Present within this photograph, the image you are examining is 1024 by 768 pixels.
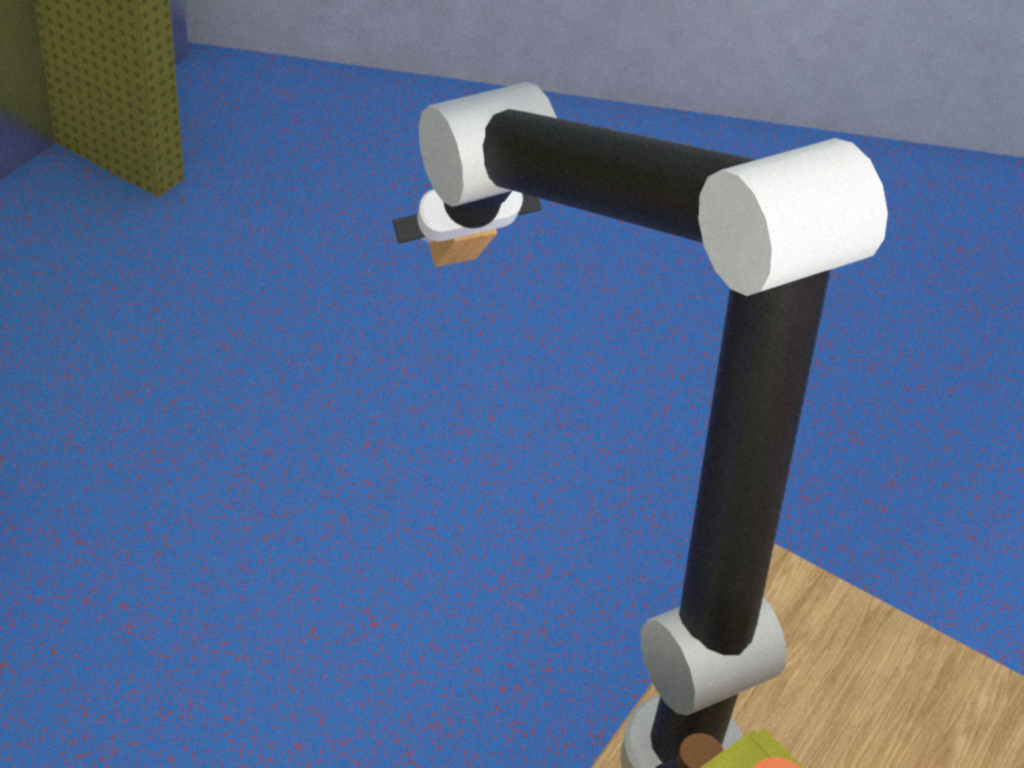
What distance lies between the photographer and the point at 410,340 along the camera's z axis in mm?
2954

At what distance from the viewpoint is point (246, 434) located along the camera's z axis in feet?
9.06

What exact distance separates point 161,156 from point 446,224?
76.26 inches

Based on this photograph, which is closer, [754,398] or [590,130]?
[754,398]

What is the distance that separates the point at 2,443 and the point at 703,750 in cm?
190.0

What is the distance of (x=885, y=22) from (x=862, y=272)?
0.54 m

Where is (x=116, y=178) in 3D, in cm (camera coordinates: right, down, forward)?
(-78.8, -41.0, 320.8)

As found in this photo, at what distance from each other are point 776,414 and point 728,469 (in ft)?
0.19

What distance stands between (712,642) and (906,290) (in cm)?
214.1

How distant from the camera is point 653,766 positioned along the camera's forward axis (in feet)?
4.17

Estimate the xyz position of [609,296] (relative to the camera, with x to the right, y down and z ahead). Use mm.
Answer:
(187, -167, 3081)

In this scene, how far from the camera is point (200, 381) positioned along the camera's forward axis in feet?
9.31

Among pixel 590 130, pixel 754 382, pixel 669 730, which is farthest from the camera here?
pixel 669 730

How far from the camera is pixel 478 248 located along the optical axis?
141.5 cm

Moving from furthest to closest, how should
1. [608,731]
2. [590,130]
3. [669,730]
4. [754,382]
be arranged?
[608,731], [669,730], [590,130], [754,382]

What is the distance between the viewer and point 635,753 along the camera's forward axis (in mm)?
1277

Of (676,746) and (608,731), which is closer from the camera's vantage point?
(676,746)

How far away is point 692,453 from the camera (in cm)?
281.3

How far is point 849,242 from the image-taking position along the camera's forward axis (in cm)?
92.3

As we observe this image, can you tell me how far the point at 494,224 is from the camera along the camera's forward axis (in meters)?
1.33

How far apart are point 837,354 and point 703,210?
2129 millimetres

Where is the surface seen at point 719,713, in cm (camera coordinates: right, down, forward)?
(15.6, 24.8, 121.3)
